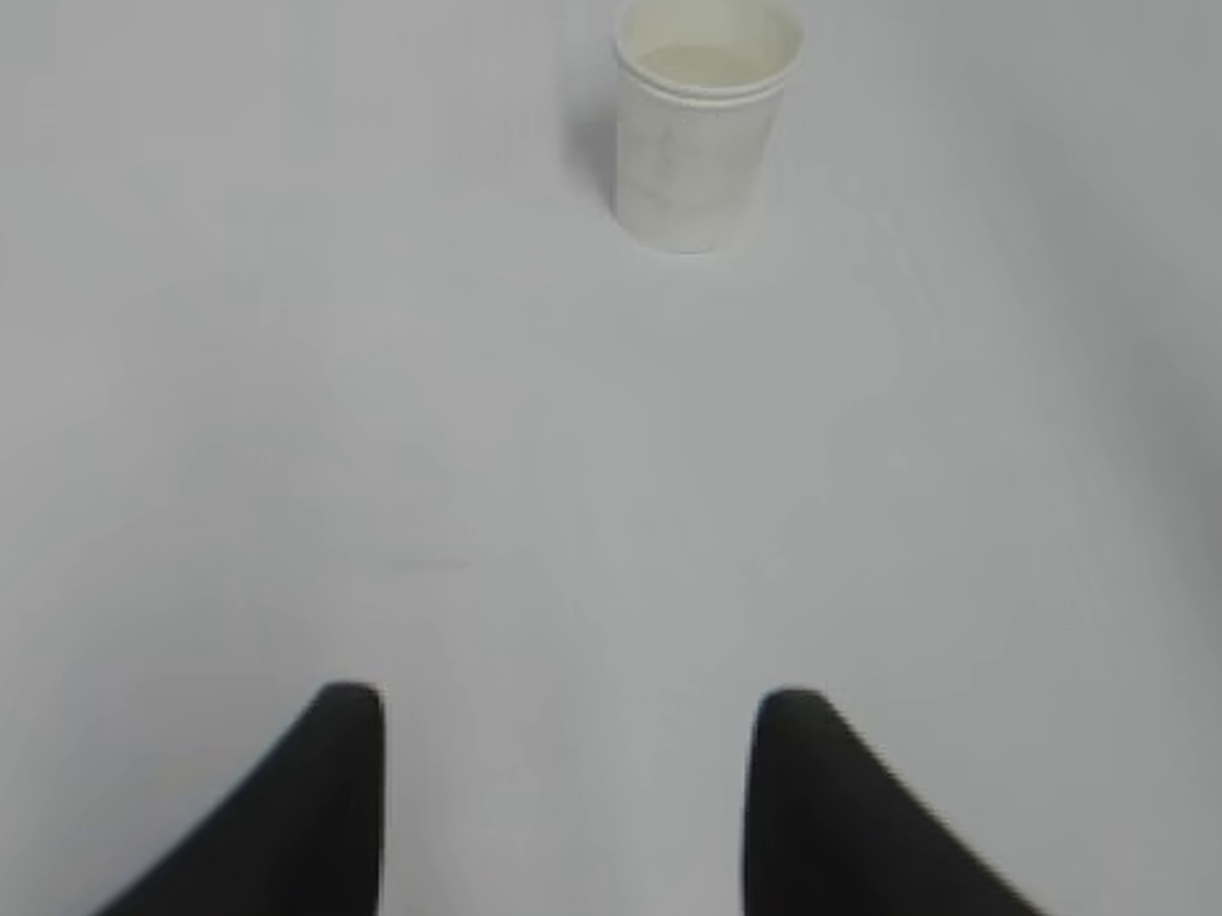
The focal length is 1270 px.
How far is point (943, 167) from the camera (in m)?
0.54
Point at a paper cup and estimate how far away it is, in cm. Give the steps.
Position in the image: (706, 50)
Opposite edges: (618, 87), (765, 136)
Span in pixels = sqrt((765 - 618)**2 + (136 - 87)**2) = 155 px
True span ~ 5.6 cm
Distance = focal length * true span / span in pixels = 1270 * 5.6 / 155 = 45.9 cm
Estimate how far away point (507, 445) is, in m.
0.43
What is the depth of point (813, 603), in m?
0.40
